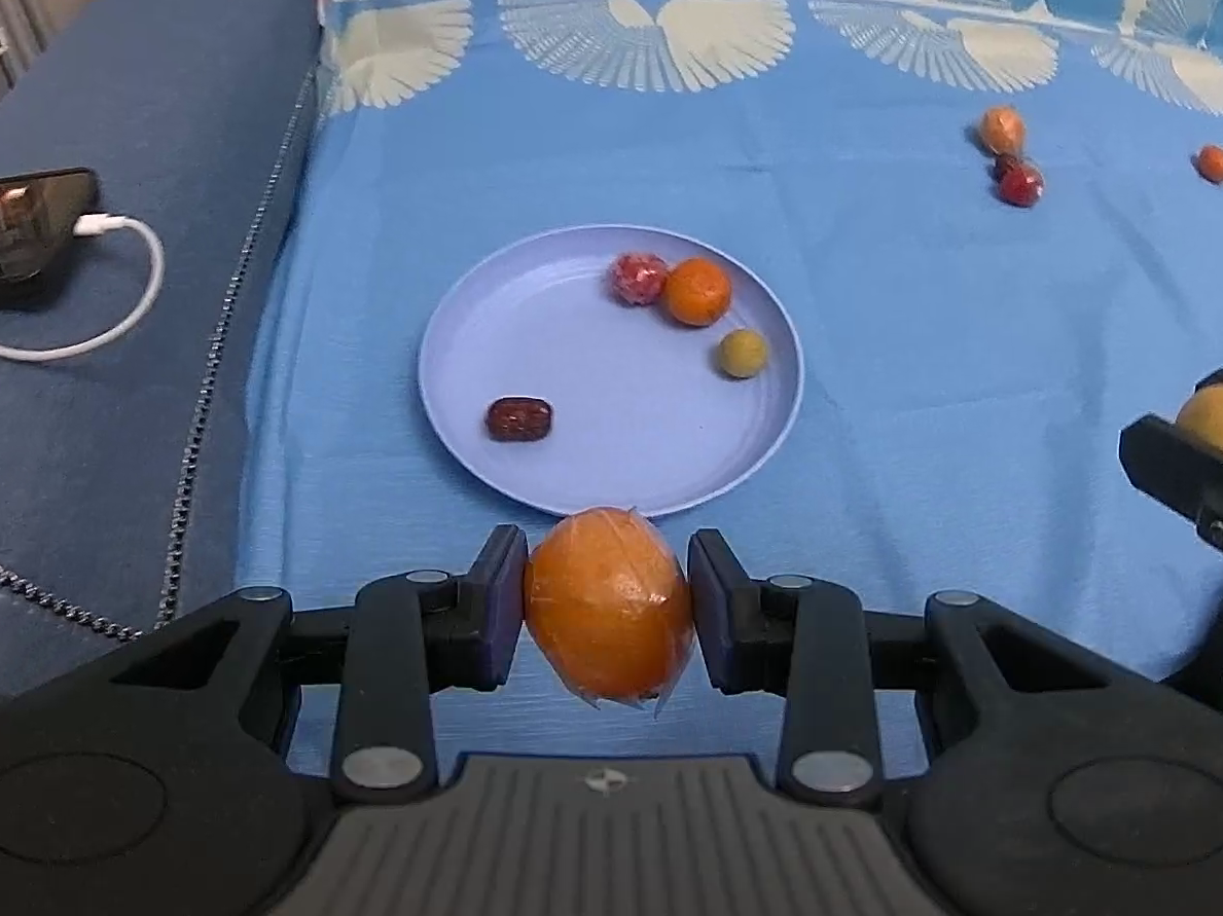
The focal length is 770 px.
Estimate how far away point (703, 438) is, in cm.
38.4
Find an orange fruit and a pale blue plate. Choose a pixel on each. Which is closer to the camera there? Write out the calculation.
Orange fruit: pixel (609, 603), depth ≈ 12.6 cm
Pale blue plate: pixel (654, 432), depth ≈ 38.7 cm
Comparison: 12.6 < 38.7
Closer: orange fruit
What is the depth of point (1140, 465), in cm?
14.7
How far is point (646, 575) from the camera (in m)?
0.130
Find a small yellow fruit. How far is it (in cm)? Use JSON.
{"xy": [1220, 417], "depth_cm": 13.4}
